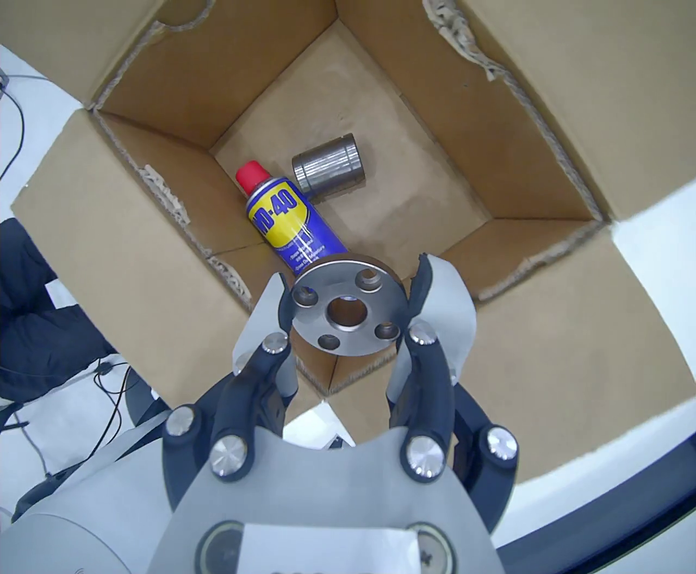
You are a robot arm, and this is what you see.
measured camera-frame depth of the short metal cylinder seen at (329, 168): 10.7 in
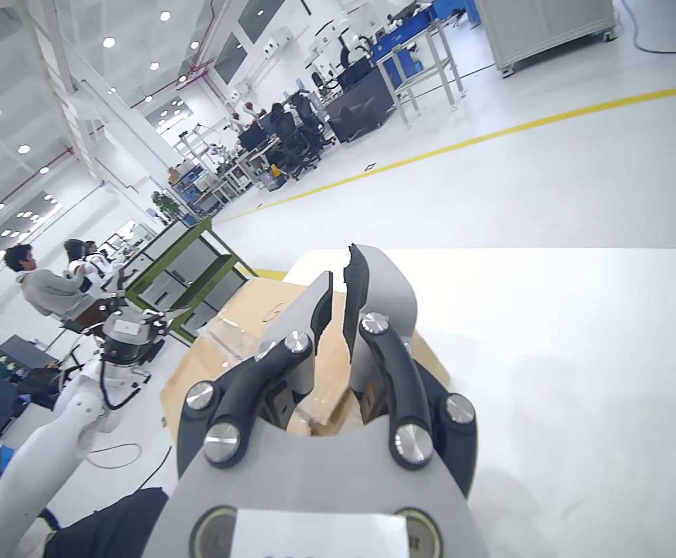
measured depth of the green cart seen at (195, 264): 70.2 in
